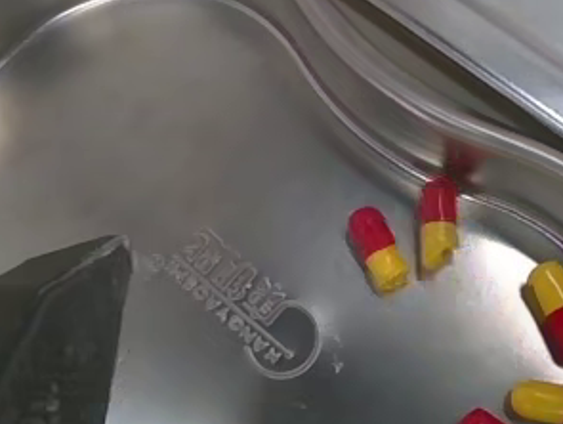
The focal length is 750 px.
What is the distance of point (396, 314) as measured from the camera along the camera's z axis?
149mm

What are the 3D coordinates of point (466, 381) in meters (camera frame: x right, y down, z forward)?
(0.036, 0.032, 0.141)

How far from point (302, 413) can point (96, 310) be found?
6.8cm

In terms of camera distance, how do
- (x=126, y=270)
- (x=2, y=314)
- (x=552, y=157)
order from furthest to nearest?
(x=552, y=157) → (x=126, y=270) → (x=2, y=314)

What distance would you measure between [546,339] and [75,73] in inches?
4.74

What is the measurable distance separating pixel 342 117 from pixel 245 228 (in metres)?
0.03

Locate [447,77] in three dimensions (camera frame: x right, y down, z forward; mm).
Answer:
(32, -26, 142)

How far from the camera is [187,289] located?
157 mm

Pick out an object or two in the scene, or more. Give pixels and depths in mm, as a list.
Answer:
- red-yellow capsules (558, 312): 136 mm

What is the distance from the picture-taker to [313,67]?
0.16 m

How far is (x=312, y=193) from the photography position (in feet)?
0.52

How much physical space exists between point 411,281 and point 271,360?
32mm

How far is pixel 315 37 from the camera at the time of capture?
0.15 metres

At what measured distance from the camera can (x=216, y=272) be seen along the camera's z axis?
0.16 meters

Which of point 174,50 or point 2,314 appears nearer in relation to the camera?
point 2,314

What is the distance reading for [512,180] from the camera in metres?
0.14

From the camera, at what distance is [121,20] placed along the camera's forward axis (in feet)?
0.58
